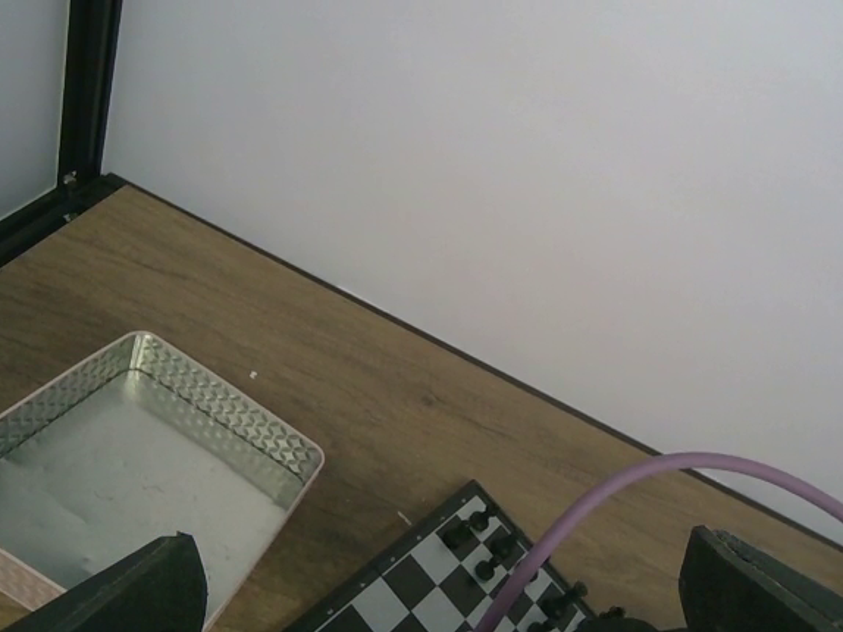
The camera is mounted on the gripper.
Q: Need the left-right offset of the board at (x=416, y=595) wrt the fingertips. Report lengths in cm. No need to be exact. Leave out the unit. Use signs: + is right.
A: -2
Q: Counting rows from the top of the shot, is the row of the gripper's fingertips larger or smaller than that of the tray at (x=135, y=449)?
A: larger
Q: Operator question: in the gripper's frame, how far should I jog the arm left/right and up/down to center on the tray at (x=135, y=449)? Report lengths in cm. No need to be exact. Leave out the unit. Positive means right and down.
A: (-22, 16)
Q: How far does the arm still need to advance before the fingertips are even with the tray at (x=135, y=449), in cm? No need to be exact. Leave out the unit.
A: 27
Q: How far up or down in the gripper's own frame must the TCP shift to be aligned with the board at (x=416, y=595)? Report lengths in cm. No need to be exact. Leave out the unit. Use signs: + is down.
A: 26
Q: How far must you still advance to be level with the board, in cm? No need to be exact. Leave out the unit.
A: 24
